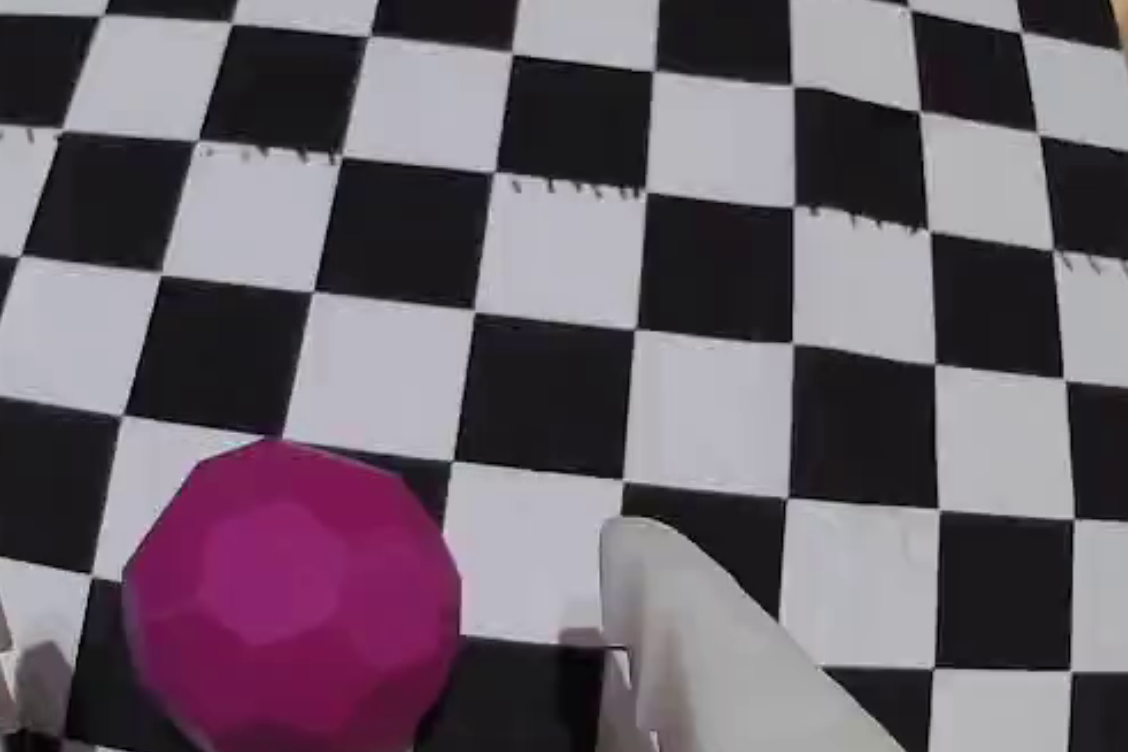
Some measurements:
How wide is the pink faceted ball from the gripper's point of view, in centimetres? 3 cm
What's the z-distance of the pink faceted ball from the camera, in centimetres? 11 cm
